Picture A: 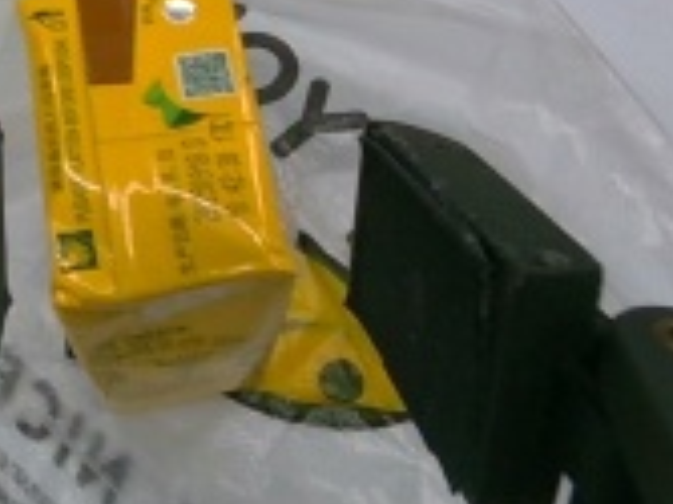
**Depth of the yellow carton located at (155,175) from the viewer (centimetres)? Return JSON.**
{"result_cm": 14.3}

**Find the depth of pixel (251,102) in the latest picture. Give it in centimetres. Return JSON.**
{"result_cm": 15.2}

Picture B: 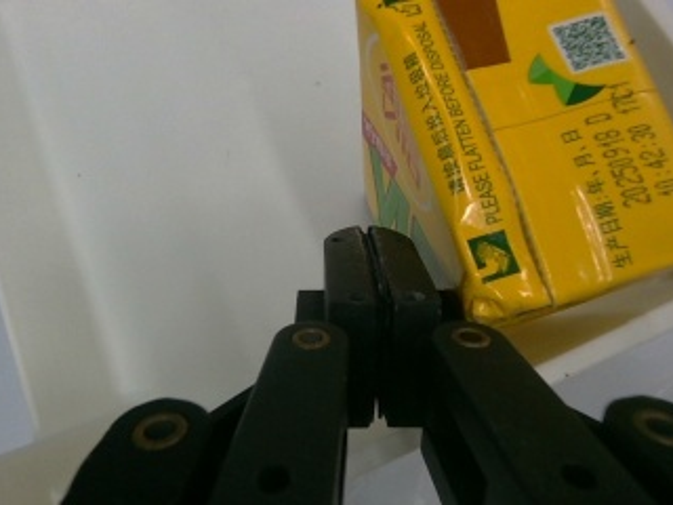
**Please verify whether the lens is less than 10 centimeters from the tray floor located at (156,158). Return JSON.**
{"result": false}

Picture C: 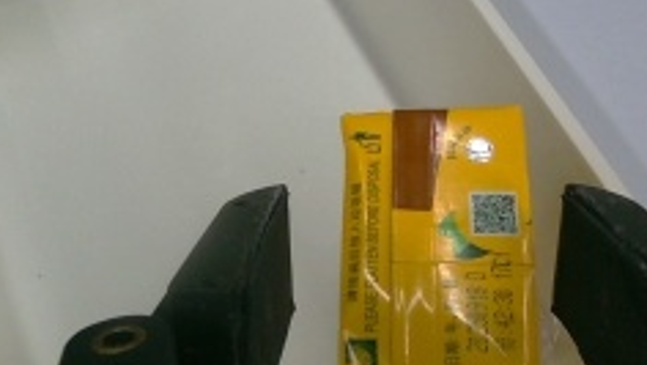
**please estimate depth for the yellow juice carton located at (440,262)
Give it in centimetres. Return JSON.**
{"result_cm": 11.6}

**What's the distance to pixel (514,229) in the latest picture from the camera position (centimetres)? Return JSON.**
{"result_cm": 11.7}

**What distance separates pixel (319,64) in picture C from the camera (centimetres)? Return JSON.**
{"result_cm": 26.8}

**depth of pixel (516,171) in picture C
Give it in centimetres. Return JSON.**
{"result_cm": 12.2}

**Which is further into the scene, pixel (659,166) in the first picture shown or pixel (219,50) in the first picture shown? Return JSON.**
{"result": "pixel (659,166) in the first picture shown"}

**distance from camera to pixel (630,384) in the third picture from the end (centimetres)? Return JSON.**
{"result_cm": 7.4}

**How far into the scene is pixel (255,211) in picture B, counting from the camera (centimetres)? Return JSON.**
{"result_cm": 18.5}

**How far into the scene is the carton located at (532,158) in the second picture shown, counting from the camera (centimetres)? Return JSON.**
{"result_cm": 7.0}

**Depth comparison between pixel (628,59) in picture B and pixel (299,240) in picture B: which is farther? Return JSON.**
{"result": "pixel (299,240) in picture B"}

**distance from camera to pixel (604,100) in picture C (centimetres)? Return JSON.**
{"result_cm": 24.4}

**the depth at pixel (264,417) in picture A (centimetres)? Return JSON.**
{"result_cm": 23.9}

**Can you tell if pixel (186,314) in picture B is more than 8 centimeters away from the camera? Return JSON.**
{"result": true}

